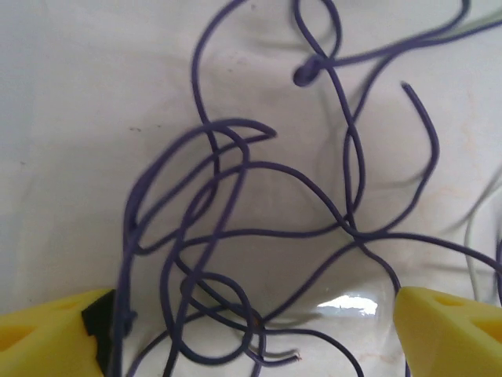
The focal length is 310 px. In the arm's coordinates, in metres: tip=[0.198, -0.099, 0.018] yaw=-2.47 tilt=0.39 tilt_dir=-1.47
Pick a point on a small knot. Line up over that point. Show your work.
Small knot: at (306, 74)
Going straight down, the gripper lands at: (253, 295)
Gap right in the image ≈ 0.016 m
Gap up in the image ≈ 0.069 m
Image right, in the arm's axes = (cos(yaw), sin(yaw)) = (cos(-2.47), sin(-2.47)) = (-0.783, -0.622)
Image up, in the arm's axes = (-sin(yaw), cos(yaw)) = (0.622, -0.783)
Move = gap right × image right + gap up × image up = 0.016 × (-0.783, -0.622) + 0.069 × (0.622, -0.783) = (0.030, -0.064) m
Target = tip + move = (0.198, -0.099) + (0.030, -0.064) = (0.228, -0.163) m
Distance to move = √(0.030² + (-0.064)²) = 0.071 m
Lined up before the move (within 0.02 m)? 0.071 ≥ 0.02, so no
